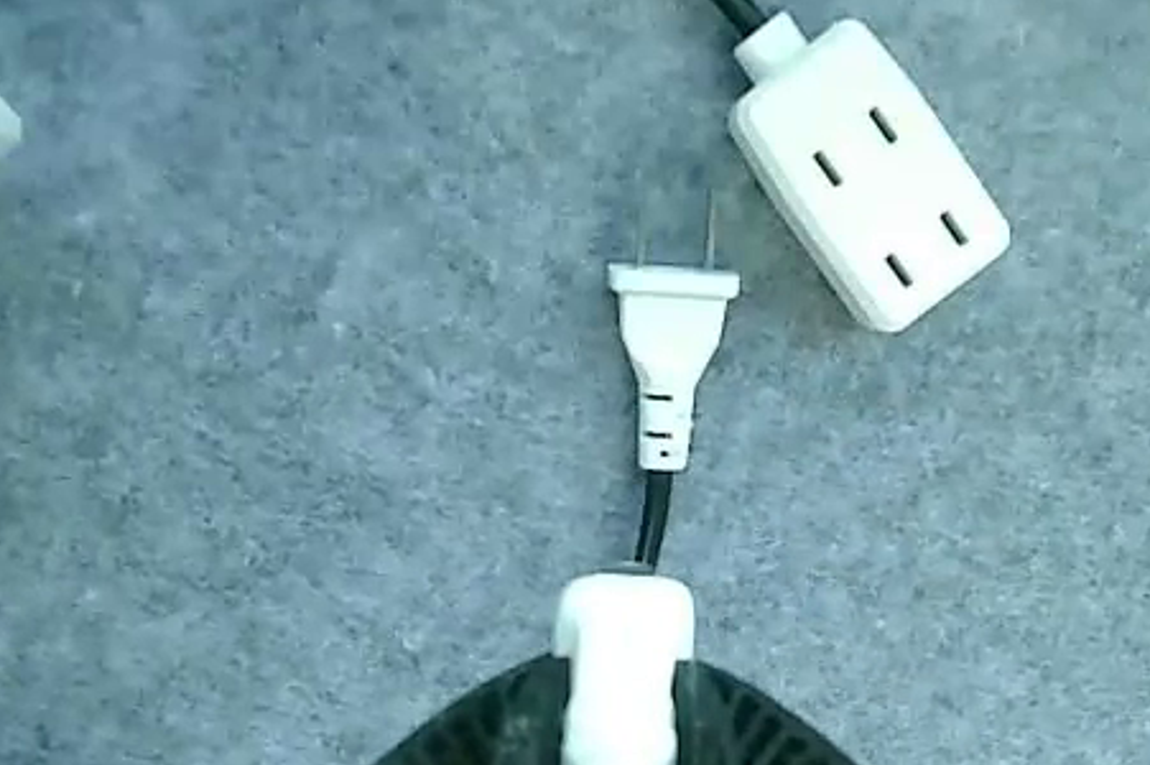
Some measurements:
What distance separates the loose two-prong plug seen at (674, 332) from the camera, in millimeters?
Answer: 214 mm
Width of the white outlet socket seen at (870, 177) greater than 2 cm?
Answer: Yes
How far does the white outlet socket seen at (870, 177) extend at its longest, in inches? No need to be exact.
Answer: 2 in
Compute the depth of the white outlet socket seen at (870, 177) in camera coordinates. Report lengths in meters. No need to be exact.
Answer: 0.20 m
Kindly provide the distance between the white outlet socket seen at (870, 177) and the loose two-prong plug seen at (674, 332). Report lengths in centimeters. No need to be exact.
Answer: 4 cm
